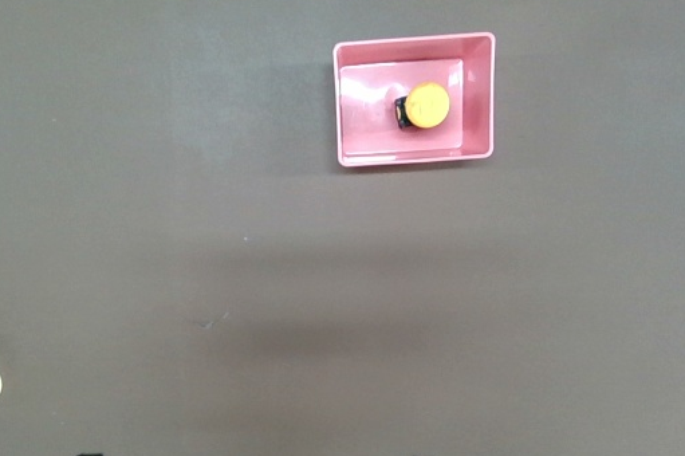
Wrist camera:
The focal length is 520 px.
Could a parallel gripper set to 2 cm close around the yellow button? Yes or no? -> No.
When you look at this photo, can you tell me which of the two, the pink bin or the yellow button, is positioned farther away from the camera that took it? -> The pink bin.
How far are the yellow button near (425, 105) and the pink bin near (376, 71) from each other? -> 9.7 cm.
